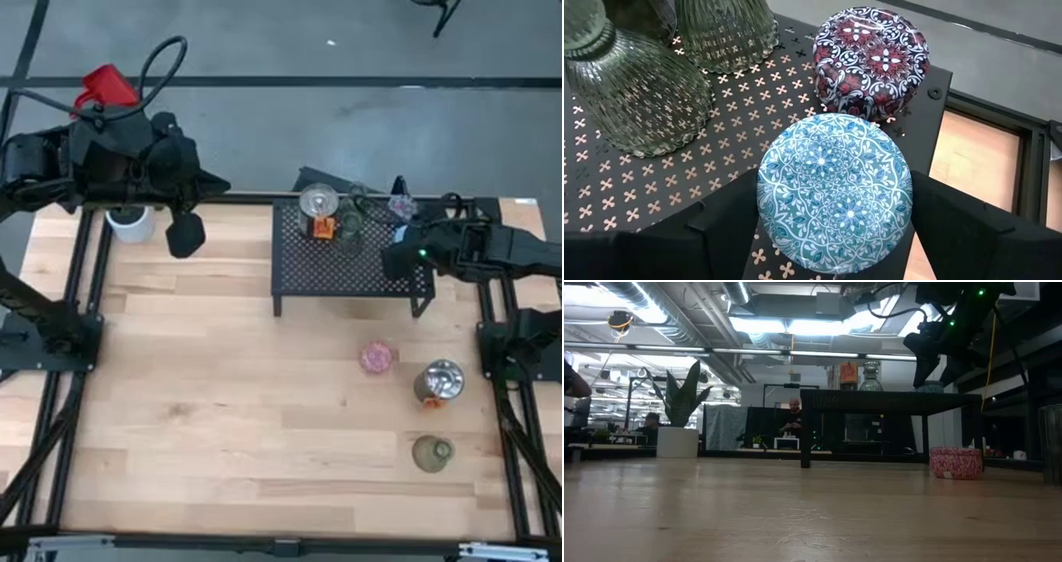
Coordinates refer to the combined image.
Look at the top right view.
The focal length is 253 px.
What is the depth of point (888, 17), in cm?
14.1
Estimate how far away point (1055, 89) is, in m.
1.338
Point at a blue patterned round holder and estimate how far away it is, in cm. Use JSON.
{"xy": [833, 191], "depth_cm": 9.8}
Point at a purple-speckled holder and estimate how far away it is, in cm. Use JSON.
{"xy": [870, 57], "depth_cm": 12.9}
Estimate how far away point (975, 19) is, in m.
1.500
